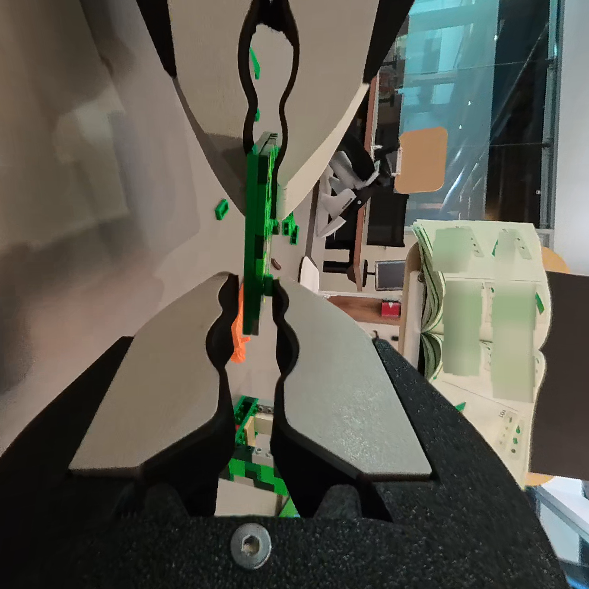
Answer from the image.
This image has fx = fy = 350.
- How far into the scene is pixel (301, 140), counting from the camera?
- 12.1 cm
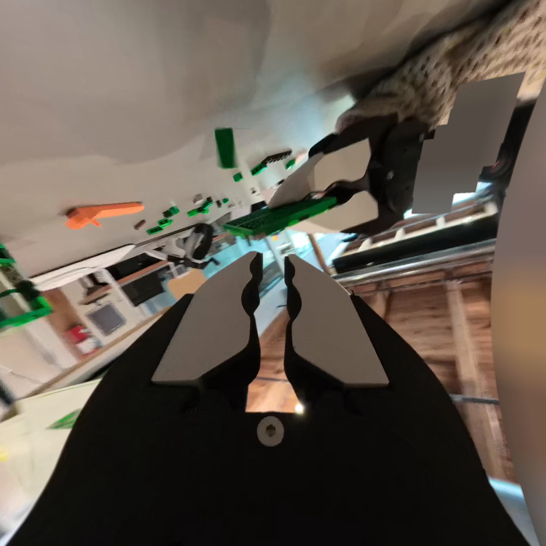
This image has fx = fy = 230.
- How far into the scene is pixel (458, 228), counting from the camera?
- 335.6 cm
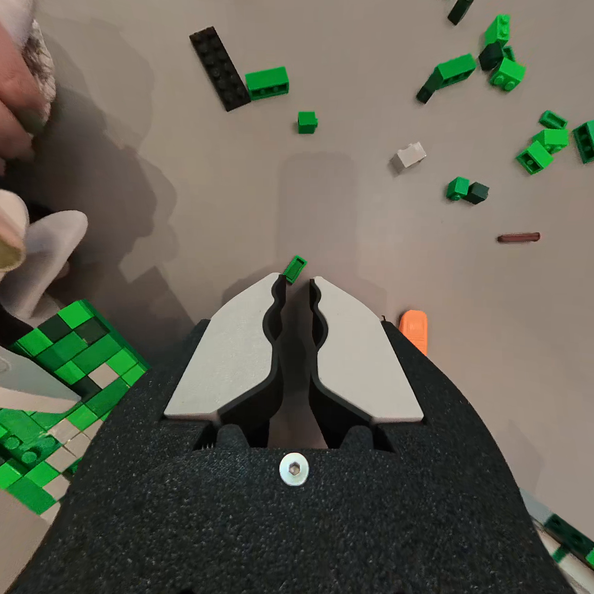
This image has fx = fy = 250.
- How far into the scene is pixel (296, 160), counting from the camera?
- 15.1 cm
